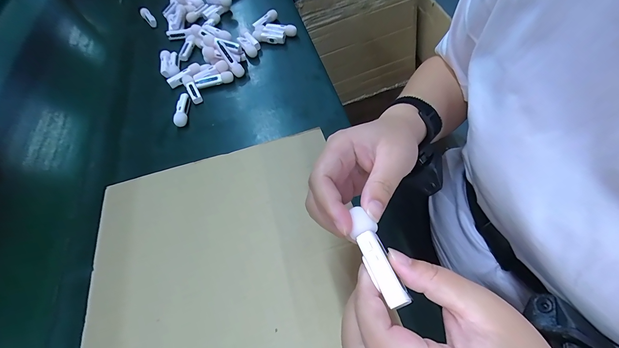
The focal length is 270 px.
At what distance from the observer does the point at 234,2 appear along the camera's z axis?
60.9 cm

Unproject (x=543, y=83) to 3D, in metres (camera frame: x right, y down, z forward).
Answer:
(0.173, -0.067, 0.199)

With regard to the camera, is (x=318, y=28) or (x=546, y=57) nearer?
(x=546, y=57)

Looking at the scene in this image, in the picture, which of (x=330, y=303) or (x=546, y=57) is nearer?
(x=546, y=57)

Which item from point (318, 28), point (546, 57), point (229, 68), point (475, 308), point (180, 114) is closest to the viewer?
point (475, 308)

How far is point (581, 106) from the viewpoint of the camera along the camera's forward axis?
7.17 inches

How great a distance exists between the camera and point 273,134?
0.411 metres

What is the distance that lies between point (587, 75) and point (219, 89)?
464 millimetres

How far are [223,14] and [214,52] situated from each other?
7.19 inches

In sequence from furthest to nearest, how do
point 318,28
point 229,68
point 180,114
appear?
1. point 318,28
2. point 229,68
3. point 180,114

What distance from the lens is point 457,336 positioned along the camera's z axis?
143 mm

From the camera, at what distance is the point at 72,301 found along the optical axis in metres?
0.305

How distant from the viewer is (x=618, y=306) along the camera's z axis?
0.171 m

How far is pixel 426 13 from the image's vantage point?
69.0 centimetres

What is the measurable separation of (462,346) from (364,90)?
72.4 centimetres

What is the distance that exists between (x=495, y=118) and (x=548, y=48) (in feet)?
0.194

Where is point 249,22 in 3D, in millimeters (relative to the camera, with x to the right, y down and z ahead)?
(-127, -325, 578)

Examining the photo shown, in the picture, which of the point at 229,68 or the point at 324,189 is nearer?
the point at 324,189

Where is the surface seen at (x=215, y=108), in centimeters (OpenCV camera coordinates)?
(-15.8, -11.0, 45.6)

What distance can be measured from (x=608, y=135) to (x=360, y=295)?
18.5 cm

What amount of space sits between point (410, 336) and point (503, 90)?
0.208m

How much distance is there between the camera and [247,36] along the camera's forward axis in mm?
524

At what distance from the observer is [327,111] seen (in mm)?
431
